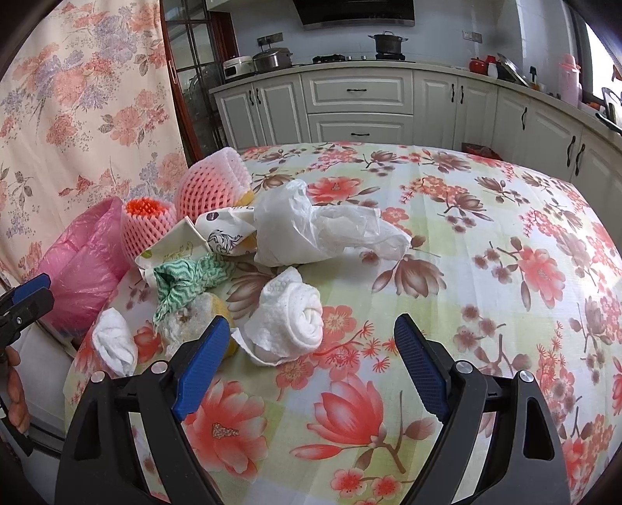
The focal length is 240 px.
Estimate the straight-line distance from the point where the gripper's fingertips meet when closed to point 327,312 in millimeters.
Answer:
65

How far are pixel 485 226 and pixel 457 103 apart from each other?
1.45 m

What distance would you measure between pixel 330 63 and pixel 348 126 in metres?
0.48

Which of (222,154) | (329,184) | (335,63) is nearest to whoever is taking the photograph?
(222,154)

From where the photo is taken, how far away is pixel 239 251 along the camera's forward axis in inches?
8.79

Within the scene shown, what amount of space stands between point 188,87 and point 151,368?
2303 mm

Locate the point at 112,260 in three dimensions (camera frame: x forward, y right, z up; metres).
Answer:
(0.248, -0.277, -0.005)

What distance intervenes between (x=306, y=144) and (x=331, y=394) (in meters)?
0.47

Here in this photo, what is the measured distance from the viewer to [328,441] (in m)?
0.12

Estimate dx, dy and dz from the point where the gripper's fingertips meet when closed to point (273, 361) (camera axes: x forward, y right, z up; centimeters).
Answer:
(2.0, -2.7, -3.4)

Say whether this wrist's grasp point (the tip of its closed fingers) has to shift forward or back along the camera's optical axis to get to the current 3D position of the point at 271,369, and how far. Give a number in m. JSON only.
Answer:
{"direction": "forward", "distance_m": 0.035}

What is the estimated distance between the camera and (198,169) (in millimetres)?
240

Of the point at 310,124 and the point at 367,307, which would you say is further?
the point at 310,124

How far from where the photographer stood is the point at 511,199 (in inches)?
10.30

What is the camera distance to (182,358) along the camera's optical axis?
0.08 meters

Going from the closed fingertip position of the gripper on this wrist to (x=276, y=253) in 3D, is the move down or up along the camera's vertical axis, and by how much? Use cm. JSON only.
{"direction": "up", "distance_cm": 3.9}

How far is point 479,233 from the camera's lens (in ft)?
0.74

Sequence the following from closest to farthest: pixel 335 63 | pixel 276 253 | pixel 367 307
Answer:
pixel 367 307
pixel 276 253
pixel 335 63

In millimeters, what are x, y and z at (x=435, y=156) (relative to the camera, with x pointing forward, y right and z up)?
(371, 227, 185)

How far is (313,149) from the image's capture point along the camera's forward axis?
443 mm

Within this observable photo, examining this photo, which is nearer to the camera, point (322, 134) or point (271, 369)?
point (271, 369)

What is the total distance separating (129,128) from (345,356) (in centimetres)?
71.4

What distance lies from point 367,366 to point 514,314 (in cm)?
14.3

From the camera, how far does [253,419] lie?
138mm

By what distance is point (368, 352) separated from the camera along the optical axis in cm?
16.2

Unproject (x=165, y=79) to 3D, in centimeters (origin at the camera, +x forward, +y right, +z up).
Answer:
(46.7, -44.0, 53.3)

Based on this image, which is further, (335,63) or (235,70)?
(235,70)
